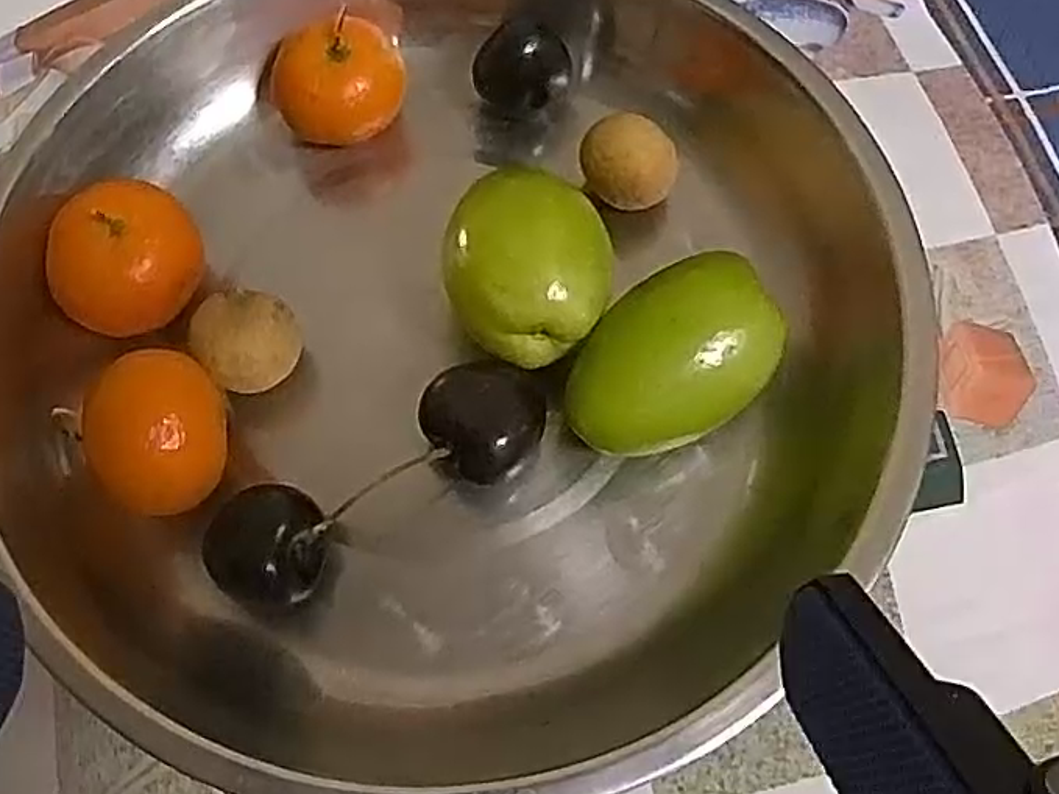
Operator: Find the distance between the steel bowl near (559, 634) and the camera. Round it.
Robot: 20 cm
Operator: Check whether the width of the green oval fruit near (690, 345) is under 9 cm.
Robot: yes
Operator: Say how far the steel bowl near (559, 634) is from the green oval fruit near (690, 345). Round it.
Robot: 7 cm
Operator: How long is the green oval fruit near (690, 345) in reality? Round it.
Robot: 5 cm
